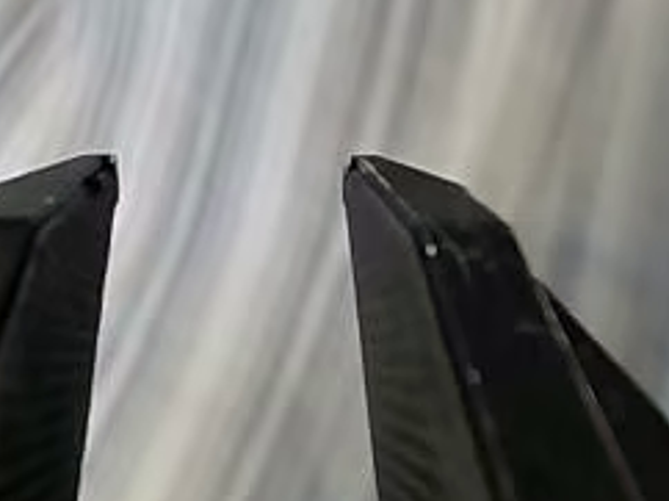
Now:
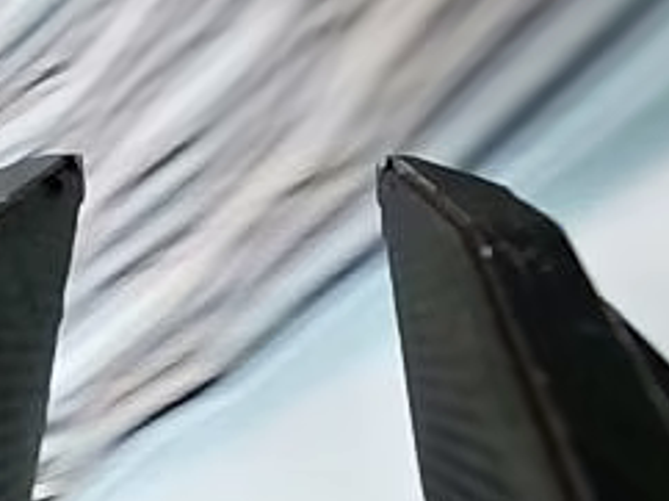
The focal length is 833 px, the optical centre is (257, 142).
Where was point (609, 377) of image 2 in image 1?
on the gripper
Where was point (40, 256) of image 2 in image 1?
on the gripper
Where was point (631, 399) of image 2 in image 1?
on the gripper
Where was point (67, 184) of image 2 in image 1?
on the gripper
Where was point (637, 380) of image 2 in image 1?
on the gripper
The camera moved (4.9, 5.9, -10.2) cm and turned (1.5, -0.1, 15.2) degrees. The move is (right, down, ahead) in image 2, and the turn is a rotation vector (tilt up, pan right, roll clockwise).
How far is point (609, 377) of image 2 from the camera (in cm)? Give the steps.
In image 1: it moves with the camera, so can't triangulate
Depth ≈ 6.0 cm
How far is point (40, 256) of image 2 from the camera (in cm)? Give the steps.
In image 1: it moves with the camera, so can't triangulate
Depth ≈ 8.4 cm
